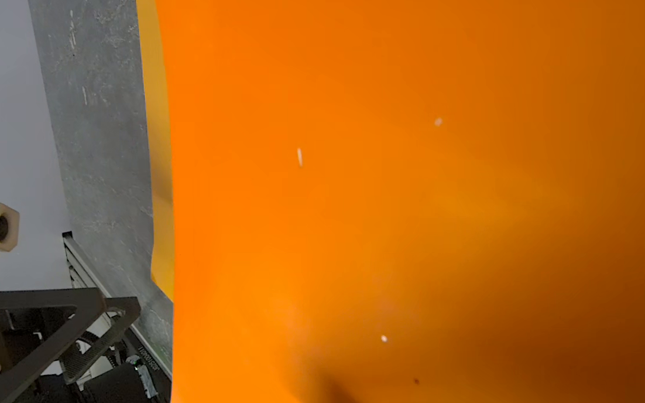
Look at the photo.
[INFO] depth at the surface at 154,392: 40.3 centimeters
[INFO] the surface at 329,351 distance from viewpoint: 8.9 centimeters
[INFO] measured depth of the surface at 284,361: 10.2 centimeters
[INFO] estimated depth of the surface at 246,191: 8.9 centimeters
[INFO] camera range to the surface at 483,127: 5.8 centimeters
[INFO] the surface at 88,193 range from camera: 46.3 centimeters
[INFO] point-to-point distance the surface at 329,351–the surface at 88,193: 47.4 centimeters
